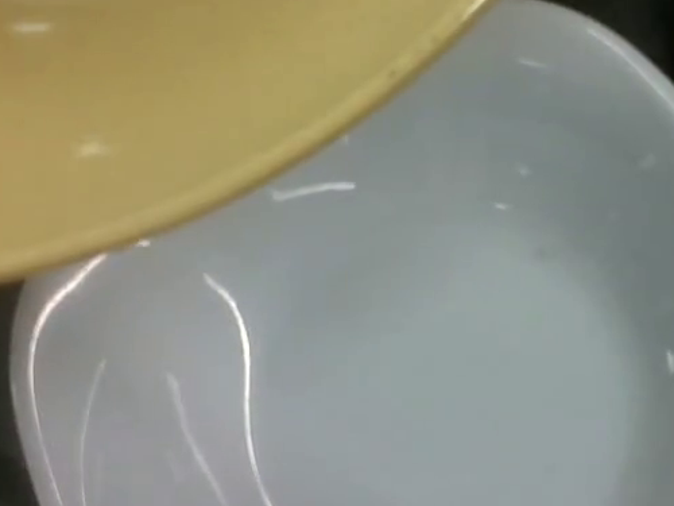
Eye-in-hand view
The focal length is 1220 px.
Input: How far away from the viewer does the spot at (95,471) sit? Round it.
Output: Around 21cm.
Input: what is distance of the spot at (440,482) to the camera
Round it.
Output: Depth: 21cm.
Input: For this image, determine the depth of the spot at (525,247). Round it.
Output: Maybe 22cm.
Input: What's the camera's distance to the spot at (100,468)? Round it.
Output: The depth is 21cm.
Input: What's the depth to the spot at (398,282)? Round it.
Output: The depth is 22cm.
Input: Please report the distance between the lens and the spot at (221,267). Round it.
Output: Maybe 22cm.
